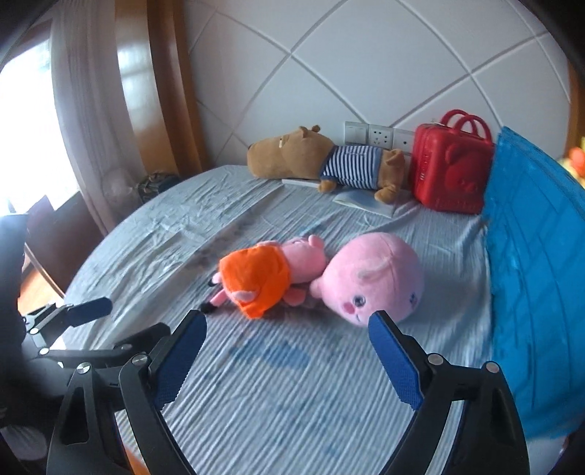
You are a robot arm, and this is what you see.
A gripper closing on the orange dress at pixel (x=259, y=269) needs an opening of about 95 millimeters.
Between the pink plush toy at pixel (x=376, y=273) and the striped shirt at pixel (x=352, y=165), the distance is 394 millimeters.
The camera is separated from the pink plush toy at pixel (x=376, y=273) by 273 millimeters.
